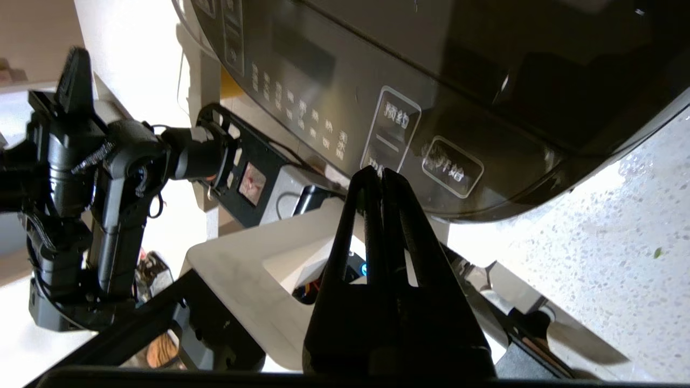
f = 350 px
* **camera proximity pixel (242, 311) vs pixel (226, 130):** pixel (242, 311)
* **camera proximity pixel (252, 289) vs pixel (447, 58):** pixel (447, 58)
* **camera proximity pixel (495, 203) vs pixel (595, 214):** pixel (495, 203)
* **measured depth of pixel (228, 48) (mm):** 206
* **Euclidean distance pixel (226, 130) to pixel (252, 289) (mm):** 378
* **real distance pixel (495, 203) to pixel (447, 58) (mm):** 56
